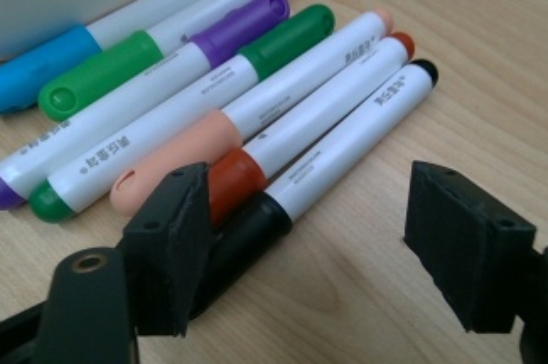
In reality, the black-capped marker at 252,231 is 1.4 centimetres wide.
